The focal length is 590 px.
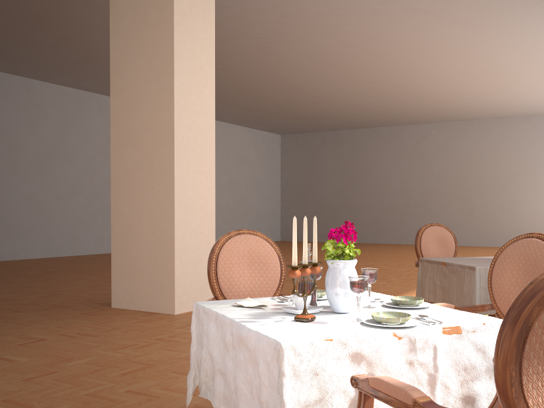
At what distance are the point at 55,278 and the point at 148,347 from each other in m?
5.37

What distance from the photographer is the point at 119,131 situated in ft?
20.7

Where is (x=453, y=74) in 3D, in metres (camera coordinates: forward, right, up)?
(12.69, 3.90, 2.76)

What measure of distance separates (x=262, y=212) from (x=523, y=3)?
13.8 m

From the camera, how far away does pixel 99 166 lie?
1499 cm

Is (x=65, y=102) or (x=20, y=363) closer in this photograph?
(x=20, y=363)

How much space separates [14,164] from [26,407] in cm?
1100

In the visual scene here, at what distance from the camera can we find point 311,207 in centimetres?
2165

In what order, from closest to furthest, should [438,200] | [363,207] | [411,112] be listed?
[411,112]
[438,200]
[363,207]

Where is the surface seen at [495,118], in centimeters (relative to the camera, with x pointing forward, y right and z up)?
(1829, 693, 264)

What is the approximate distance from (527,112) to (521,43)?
7.60 m

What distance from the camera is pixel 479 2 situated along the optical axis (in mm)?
8390

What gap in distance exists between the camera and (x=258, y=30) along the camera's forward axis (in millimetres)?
9761

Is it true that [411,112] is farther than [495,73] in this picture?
Yes

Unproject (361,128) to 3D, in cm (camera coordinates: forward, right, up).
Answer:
(2052, 310, 263)

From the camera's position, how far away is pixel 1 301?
22.4 feet

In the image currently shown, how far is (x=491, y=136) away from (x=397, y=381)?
18.4 metres

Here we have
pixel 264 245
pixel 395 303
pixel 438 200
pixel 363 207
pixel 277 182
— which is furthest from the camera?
pixel 277 182

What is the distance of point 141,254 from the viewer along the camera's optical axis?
613 centimetres

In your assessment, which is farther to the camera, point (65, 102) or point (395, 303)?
point (65, 102)

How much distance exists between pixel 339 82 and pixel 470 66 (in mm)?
2913

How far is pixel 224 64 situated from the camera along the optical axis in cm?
1195

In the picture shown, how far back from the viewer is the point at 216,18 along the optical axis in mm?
9191
